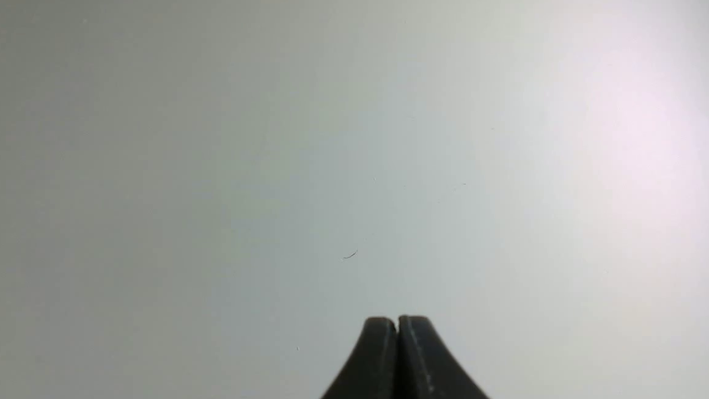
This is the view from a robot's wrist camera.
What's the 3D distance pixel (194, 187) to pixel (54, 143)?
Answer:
As the crow flies, pixel (194, 187) to pixel (54, 143) is 160 mm.
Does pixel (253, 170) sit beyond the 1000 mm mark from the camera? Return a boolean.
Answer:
False
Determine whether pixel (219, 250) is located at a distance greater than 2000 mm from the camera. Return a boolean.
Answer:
False
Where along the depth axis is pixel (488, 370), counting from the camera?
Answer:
Along the camera's viewing axis, pixel (488, 370) is 626 mm out.
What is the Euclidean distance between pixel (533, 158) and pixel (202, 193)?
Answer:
Measured point to point, pixel (533, 158) and pixel (202, 193) are 392 mm apart.
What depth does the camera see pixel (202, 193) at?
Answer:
From the viewpoint of this photo, pixel (202, 193) is 636 mm away.
